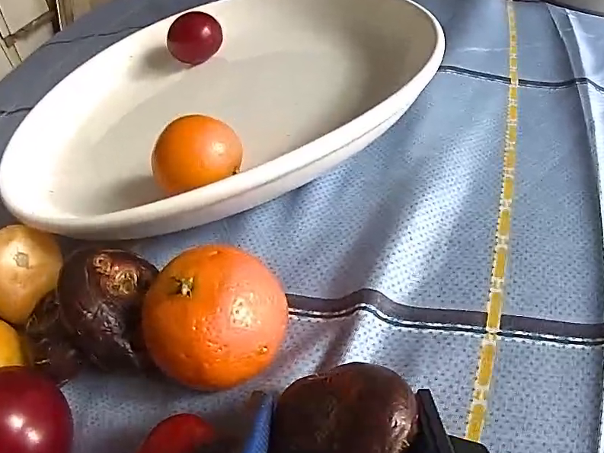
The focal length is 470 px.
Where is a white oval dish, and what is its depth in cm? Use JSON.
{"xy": [311, 71], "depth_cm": 26.2}
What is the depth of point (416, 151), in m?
0.203
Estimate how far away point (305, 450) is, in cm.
9.9
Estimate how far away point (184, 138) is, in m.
0.176
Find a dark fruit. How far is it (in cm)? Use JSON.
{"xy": [341, 425], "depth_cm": 9.9}
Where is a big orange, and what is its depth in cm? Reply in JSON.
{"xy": [215, 311], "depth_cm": 12.5}
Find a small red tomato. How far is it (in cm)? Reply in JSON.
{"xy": [193, 36], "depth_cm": 27.4}
